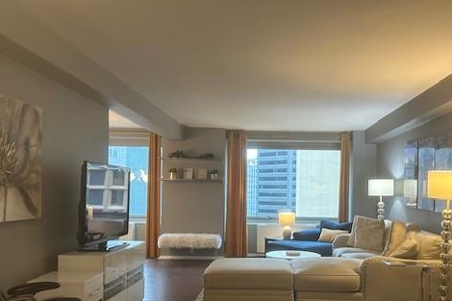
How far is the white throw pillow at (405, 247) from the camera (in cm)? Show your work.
Endpoints: (390, 254), (417, 254)
Real span ≈ 28.3 cm
Span in pixels = 417 − 390 = 27 px
Focal length ≈ 410 px
Distance = focal length × real span / span in pixels = 410 × 28.3 / 27 = 429.7 cm
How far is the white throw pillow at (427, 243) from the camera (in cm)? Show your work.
Endpoints: (428, 232), (428, 259)
Real span ≈ 29.8 cm
Span in pixels = 259 − 232 = 27 px
Distance = focal length × real span / span in pixels = 410 × 29.8 / 27 = 452.5 cm
